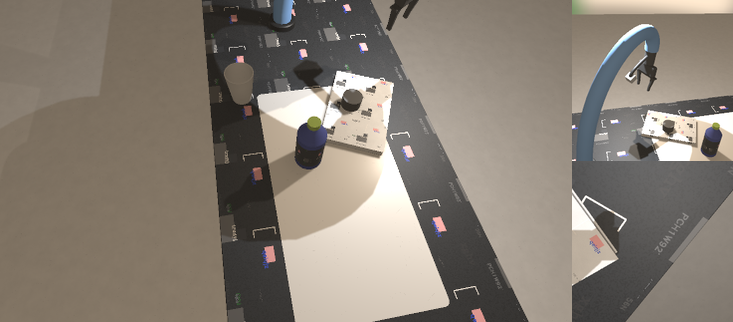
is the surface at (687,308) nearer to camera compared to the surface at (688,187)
Nope.

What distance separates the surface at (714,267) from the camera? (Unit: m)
1.38 m.

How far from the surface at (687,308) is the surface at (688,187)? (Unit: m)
1.24 m.

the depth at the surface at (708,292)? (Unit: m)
1.44 m.

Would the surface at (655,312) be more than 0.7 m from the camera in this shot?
Yep.

